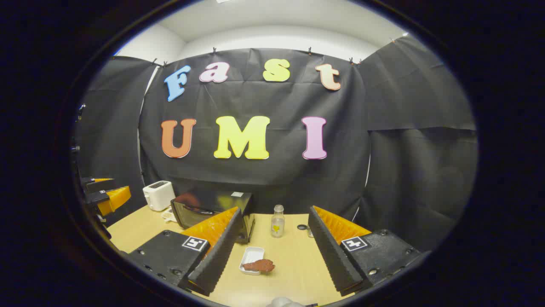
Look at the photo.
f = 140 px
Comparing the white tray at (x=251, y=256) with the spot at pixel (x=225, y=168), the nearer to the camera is the white tray at (x=251, y=256).
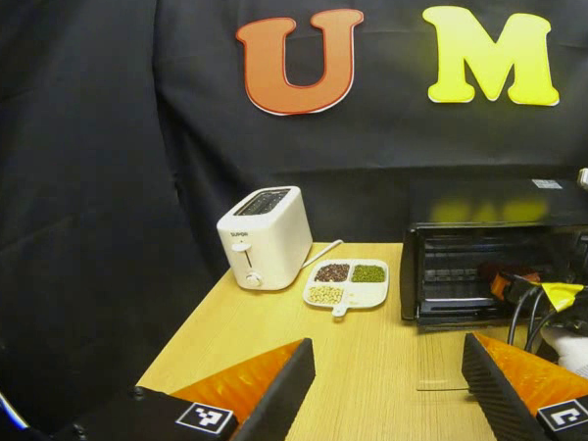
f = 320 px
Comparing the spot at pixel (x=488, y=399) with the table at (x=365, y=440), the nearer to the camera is the spot at pixel (x=488, y=399).
